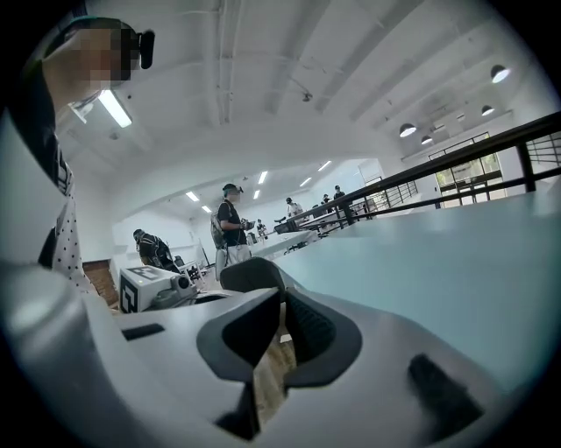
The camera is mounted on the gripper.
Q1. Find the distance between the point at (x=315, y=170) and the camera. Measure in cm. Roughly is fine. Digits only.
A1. 549

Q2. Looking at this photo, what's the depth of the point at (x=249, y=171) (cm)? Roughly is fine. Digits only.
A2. 261

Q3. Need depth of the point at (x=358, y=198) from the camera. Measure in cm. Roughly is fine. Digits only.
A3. 113

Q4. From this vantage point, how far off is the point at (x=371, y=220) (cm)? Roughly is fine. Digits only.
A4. 94

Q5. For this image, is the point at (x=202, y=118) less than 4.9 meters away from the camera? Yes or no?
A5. Yes

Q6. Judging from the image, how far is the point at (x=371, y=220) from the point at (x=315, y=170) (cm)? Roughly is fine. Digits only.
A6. 518

